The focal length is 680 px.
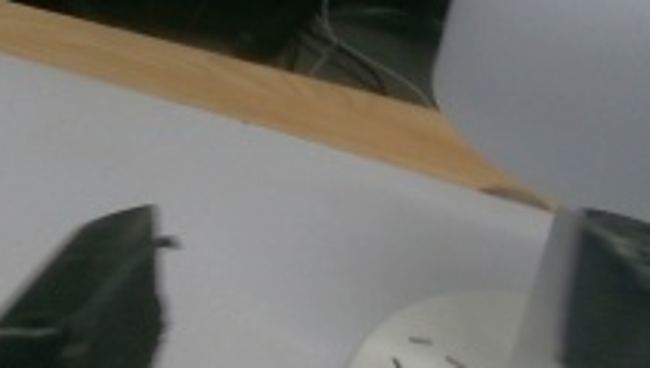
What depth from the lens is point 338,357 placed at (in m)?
0.260

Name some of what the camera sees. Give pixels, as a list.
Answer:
- lamp stem (543, 347)

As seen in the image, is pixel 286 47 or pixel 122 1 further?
pixel 286 47

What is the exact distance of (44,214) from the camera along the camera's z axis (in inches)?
12.45

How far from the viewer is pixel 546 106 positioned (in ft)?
0.368

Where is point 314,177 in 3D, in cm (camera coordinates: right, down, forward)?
(-0.6, -0.3, 35.0)

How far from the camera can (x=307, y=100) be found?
0.450m

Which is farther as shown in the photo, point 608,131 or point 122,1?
point 122,1

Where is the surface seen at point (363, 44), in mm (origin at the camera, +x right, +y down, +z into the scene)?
(103, -377, 1861)

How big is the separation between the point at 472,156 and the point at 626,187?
0.992 feet

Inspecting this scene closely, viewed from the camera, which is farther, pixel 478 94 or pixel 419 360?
pixel 419 360

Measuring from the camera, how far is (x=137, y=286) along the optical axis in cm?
8.2

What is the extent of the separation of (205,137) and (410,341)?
0.623 ft

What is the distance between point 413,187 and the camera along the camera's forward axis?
34.9cm

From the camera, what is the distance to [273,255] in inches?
11.93

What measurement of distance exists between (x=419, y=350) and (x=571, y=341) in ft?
0.448

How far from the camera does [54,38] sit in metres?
0.500

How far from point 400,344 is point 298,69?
5.139 ft
